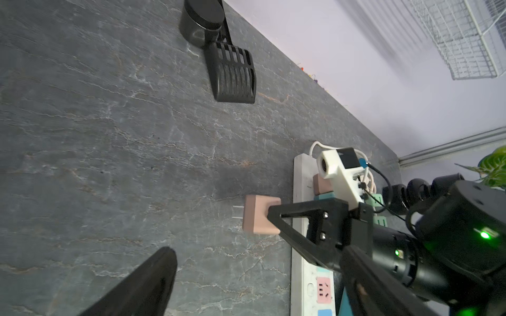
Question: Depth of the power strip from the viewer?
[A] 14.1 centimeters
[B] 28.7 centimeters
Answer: [B] 28.7 centimeters

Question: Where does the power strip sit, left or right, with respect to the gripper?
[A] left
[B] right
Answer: [B] right

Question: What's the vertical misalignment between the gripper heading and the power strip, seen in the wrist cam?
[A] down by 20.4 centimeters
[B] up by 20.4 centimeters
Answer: [A] down by 20.4 centimeters

